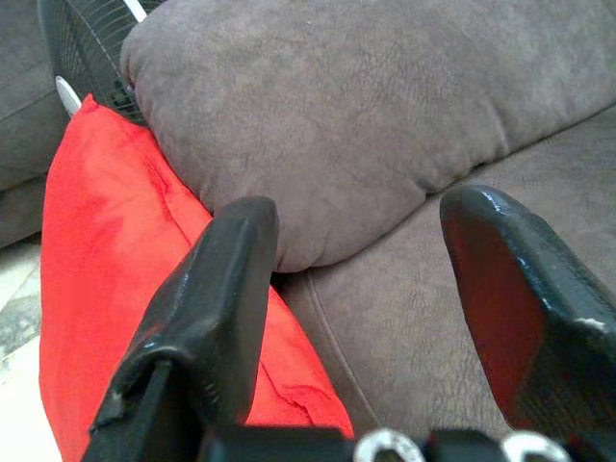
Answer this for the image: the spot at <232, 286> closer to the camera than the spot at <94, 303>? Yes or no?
yes
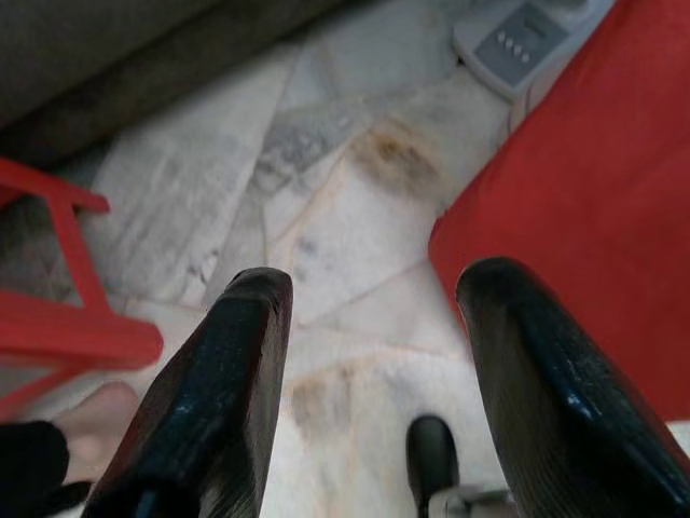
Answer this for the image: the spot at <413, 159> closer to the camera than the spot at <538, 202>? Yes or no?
no
